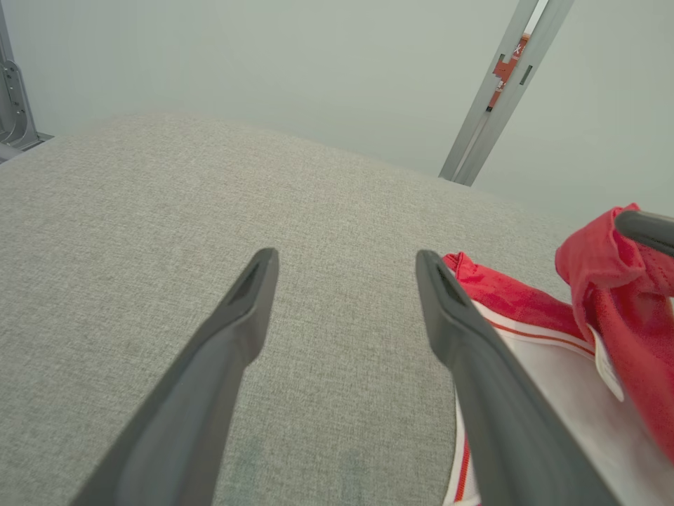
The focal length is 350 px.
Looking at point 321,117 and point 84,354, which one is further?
point 321,117

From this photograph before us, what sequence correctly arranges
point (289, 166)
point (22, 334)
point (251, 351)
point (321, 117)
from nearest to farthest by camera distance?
point (251, 351)
point (22, 334)
point (289, 166)
point (321, 117)

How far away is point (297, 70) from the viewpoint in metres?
0.655

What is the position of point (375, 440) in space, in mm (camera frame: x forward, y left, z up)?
(176, -19, -96)

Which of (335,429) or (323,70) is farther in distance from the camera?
(323,70)

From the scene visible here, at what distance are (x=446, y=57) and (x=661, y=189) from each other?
546 millimetres

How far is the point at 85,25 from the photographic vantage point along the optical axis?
0.638 metres

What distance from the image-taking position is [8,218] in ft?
0.753

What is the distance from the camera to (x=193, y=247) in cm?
24.1

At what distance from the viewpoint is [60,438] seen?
0.148 meters

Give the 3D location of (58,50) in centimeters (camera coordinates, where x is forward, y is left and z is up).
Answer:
(67.1, 58.2, 42.4)

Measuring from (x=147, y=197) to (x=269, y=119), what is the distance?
1.670 ft

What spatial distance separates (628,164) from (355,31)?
608mm

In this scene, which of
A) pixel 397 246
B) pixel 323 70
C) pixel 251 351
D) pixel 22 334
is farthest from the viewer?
pixel 323 70

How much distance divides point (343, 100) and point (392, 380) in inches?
24.16

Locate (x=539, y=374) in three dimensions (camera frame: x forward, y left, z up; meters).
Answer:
(0.216, -0.128, -0.076)

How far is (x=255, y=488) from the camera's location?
15.3cm

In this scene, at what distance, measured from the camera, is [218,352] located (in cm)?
6.9

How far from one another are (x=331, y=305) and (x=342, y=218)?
99 mm

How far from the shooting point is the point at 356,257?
26.7 centimetres

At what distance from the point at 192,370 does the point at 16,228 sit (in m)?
0.253

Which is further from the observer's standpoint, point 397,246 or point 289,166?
point 289,166

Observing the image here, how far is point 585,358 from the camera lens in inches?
9.00
